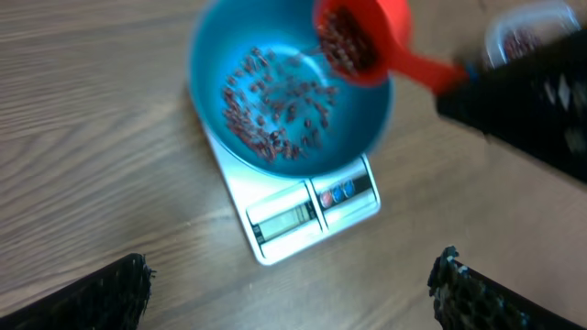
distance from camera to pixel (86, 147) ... 27.3 cm
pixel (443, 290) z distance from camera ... 9.1 cm
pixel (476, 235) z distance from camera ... 39.0 cm
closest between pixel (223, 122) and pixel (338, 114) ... pixel (223, 122)
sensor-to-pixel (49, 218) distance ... 25.8 cm
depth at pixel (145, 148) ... 28.8 cm
